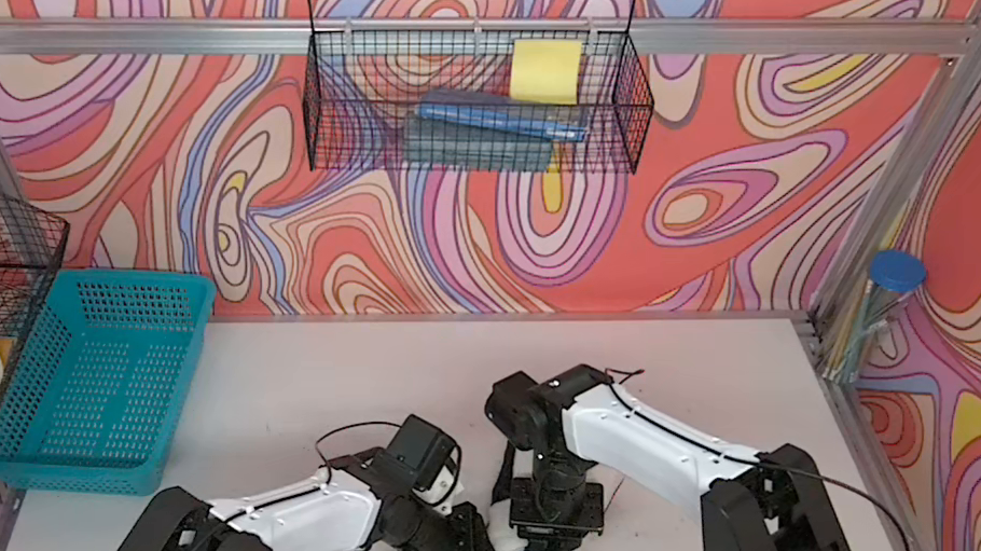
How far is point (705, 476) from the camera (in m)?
0.59
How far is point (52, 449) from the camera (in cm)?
107.5
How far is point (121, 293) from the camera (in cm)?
115.8
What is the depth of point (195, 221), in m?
1.13
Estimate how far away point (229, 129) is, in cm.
102.6
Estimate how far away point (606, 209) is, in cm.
112.6
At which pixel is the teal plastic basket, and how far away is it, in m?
(94, 399), 1.129 m
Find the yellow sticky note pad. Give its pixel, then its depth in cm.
(541, 71), 90.9 cm
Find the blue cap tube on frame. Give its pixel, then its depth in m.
(893, 277), 1.037 m
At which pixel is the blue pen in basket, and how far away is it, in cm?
(474, 116), 89.4 cm
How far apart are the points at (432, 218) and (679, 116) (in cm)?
35.2
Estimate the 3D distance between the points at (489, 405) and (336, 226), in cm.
42.1
